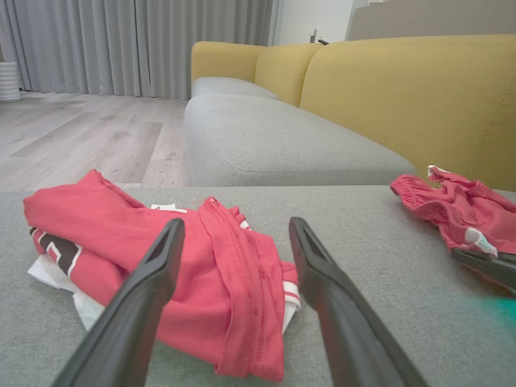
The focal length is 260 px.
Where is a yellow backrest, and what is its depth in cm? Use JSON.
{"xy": [463, 100], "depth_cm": 62.6}
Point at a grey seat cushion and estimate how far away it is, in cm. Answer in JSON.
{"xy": [262, 143], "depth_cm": 66.7}
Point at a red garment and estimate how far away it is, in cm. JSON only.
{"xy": [221, 316], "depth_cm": 14.8}
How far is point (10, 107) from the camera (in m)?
2.266
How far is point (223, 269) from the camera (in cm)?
17.7
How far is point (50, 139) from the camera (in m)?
1.613
